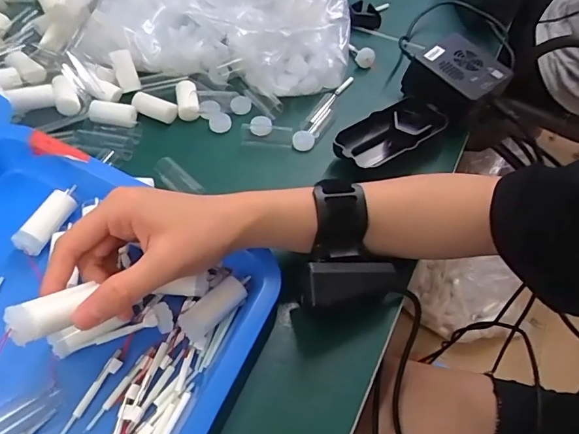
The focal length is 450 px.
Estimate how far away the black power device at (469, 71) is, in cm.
45.0
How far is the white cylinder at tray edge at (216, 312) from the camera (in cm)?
31.2
